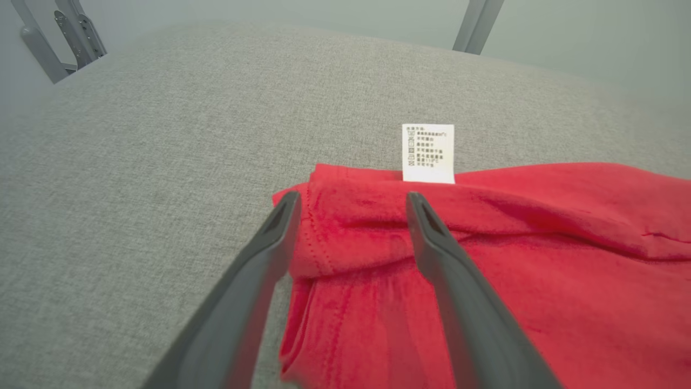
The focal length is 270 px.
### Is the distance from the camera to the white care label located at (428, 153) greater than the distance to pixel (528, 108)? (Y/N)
N

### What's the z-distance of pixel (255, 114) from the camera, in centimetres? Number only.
20.1

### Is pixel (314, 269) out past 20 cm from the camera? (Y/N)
N

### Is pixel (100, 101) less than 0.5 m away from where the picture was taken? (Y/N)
Y

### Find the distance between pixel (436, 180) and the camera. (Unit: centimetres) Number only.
12.6

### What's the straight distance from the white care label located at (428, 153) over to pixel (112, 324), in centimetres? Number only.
16.3

